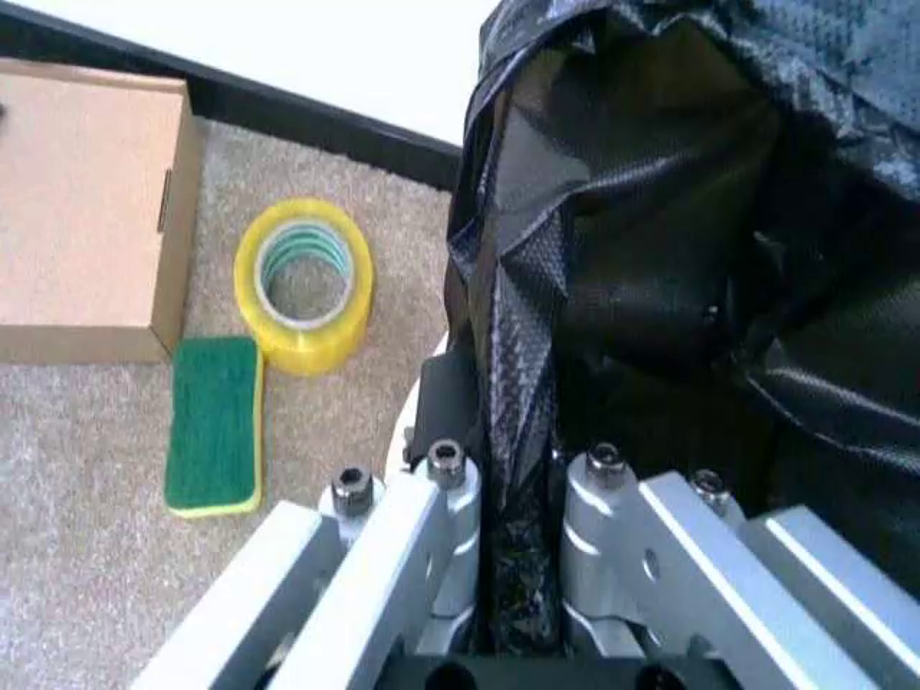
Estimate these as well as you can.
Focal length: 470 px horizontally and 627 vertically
(1) Measured side to side, is the yellow tape roll larger than 24 cm?
Solution: No
(2) How far is the yellow tape roll from where the picture was taken? A rough figure will do.
Solution: Close to 44 cm.
(3) Not the pixel distance, the real one: how far is the green sponge at (x=216, y=439) from the yellow tape roll at (x=292, y=229)? A rough figure will do.
Solution: Close to 16 cm.
(4) Compute the depth of the green sponge in camera coordinates. A rough figure will do.
Solution: 37 cm or so.
